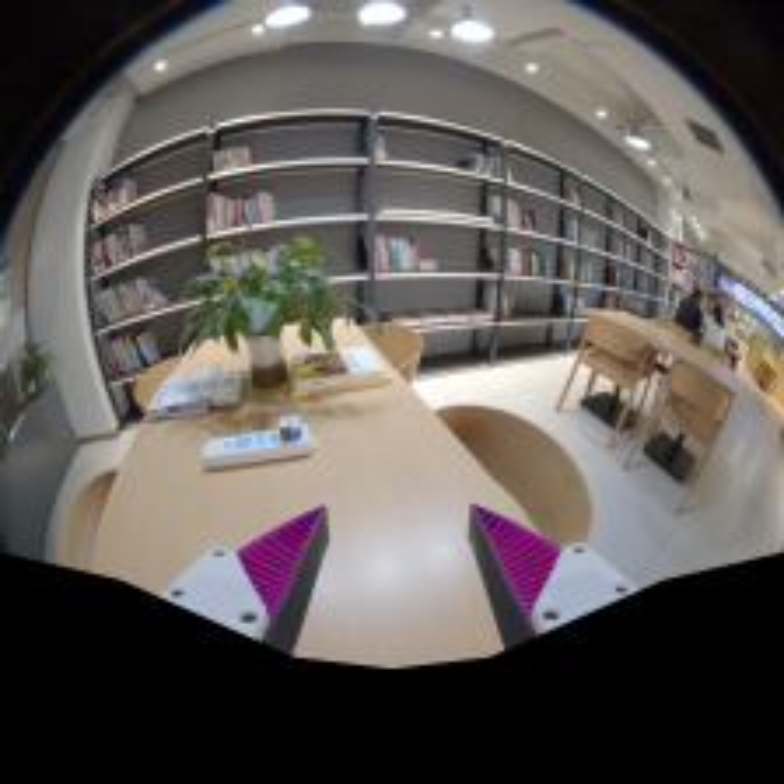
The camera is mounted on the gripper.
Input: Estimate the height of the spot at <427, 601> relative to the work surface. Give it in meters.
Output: 0.000
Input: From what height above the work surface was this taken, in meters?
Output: 0.342
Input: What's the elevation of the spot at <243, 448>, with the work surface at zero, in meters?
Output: 0.031
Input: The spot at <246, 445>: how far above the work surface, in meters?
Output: 0.031
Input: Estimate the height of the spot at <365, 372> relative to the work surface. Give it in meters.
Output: 0.039
